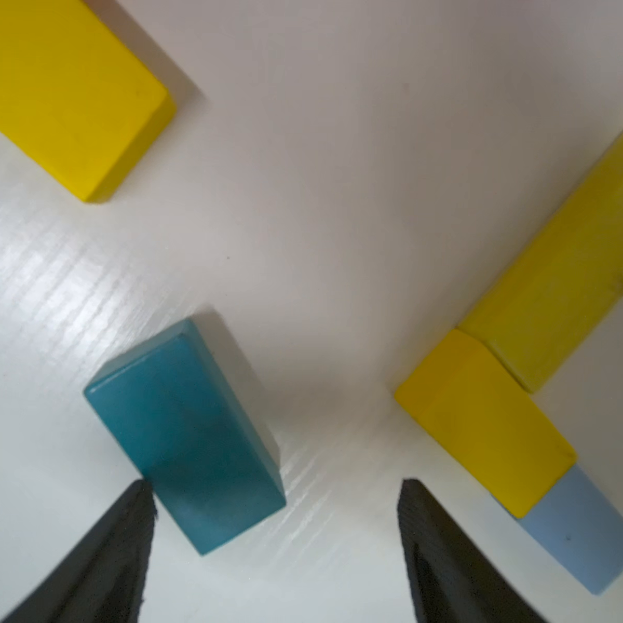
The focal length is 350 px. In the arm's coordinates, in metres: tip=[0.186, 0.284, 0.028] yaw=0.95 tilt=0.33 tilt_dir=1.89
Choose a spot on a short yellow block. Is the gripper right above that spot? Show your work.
Short yellow block: pixel (482, 426)
Going straight down, the gripper lands at: (266, 491)
Offset right in the picture ≈ 0.069 m
Offset up in the picture ≈ 0.012 m
Picture right, in the arm's axes = (cos(yaw), sin(yaw)) = (cos(0.95), sin(0.95)) = (0.582, 0.813)
Picture up, in the arm's axes = (-sin(yaw), cos(yaw)) = (-0.813, 0.582)
Move = offset right × picture right + offset up × picture up = 0.069 × (0.582, 0.813) + 0.012 × (-0.813, 0.582) = (0.030, 0.063) m
Goal = tip + move = (0.186, 0.284) + (0.030, 0.063) = (0.216, 0.347) m
Length of the move = √(0.030² + 0.063²) = 0.070 m
Lined up (within 0.02 m)? 0.070 ≥ 0.02, so no
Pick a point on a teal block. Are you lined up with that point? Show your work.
Teal block: pixel (186, 431)
Going straight down, the gripper lands at: (266, 491)
Offset right in the picture ≈ -0.023 m
Offset up in the picture ≈ 0.020 m
Picture right, in the arm's axes = (cos(yaw), sin(yaw)) = (cos(0.95), sin(0.95)) = (0.582, 0.813)
Picture up, in the arm's axes = (-sin(yaw), cos(yaw)) = (-0.813, 0.582)
Move = offset right × picture right + offset up × picture up = -0.023 × (0.582, 0.813) + 0.020 × (-0.813, 0.582) = (-0.030, -0.007) m
Goal = tip + move = (0.186, 0.284) + (-0.030, -0.007) = (0.156, 0.277) m
Length of the move = √((-0.030)² + (-0.007)²) = 0.031 m
Lined up (within 0.02 m)? 0.031 ≥ 0.02, so no
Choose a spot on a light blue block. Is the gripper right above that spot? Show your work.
Light blue block: pixel (579, 533)
Going straight down, the gripper lands at: (266, 491)
Offset right in the picture ≈ 0.119 m
Offset up in the picture ≈ -0.034 m
Picture right, in the arm's axes = (cos(yaw), sin(yaw)) = (cos(0.95), sin(0.95)) = (0.582, 0.813)
Picture up, in the arm's axes = (-sin(yaw), cos(yaw)) = (-0.813, 0.582)
Move = offset right × picture right + offset up × picture up = 0.119 × (0.582, 0.813) + (-0.034) × (-0.813, 0.582) = (0.097, 0.077) m
Goal = tip + move = (0.186, 0.284) + (0.097, 0.077) = (0.283, 0.361) m
Length of the move = √(0.097² + 0.077²) = 0.124 m
Lined up (within 0.02 m)? 0.124 ≥ 0.02, so no
